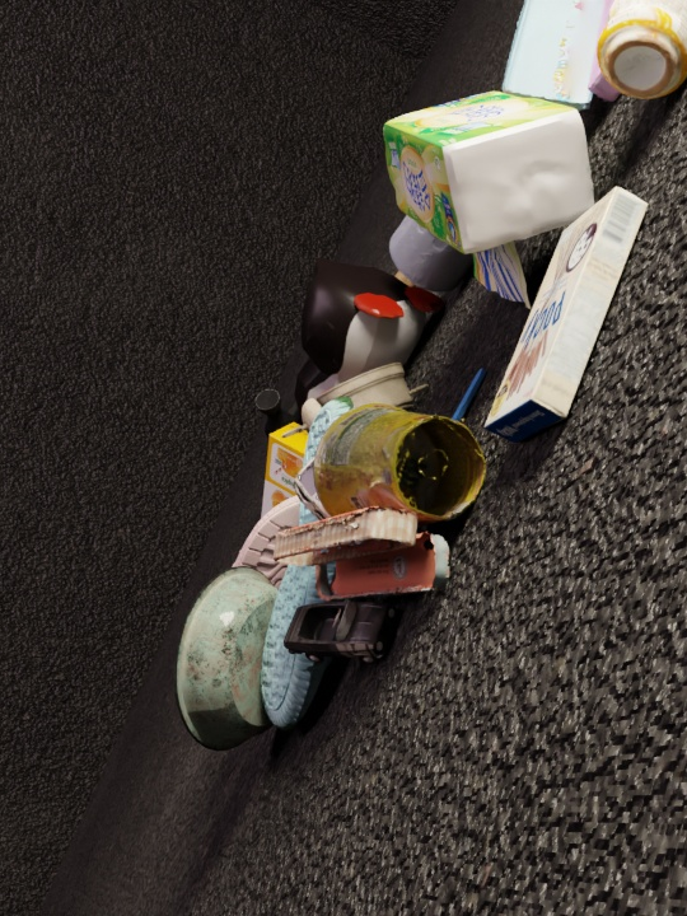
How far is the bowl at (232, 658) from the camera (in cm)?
99.7
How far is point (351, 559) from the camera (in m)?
0.777
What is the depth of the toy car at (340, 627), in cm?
83.1
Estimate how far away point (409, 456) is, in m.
0.752
